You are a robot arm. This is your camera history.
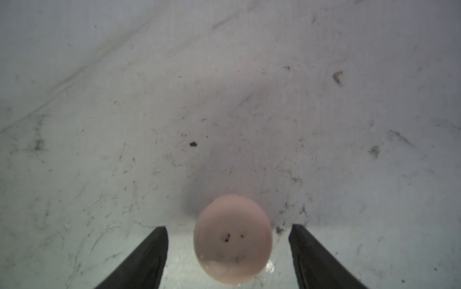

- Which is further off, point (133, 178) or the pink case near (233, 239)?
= point (133, 178)
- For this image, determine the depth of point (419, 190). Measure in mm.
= 124
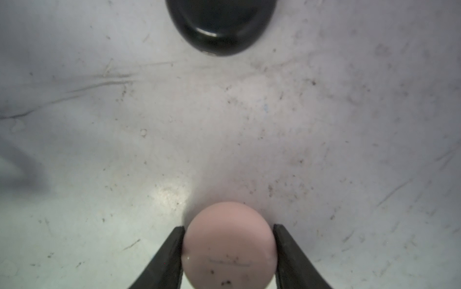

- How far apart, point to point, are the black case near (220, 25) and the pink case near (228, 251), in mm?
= 91
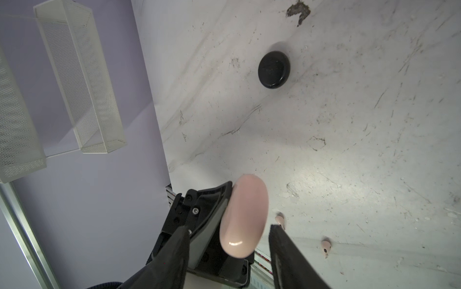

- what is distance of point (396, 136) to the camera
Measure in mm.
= 186
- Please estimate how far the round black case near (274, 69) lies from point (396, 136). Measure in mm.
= 161
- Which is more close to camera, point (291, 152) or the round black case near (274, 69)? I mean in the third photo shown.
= round black case near (274, 69)
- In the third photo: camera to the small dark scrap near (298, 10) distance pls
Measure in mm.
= 215
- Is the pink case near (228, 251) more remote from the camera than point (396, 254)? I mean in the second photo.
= No
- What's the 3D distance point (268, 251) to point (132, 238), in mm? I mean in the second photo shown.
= 85
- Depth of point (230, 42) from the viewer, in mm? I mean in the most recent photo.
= 299
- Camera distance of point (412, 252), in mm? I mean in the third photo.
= 205
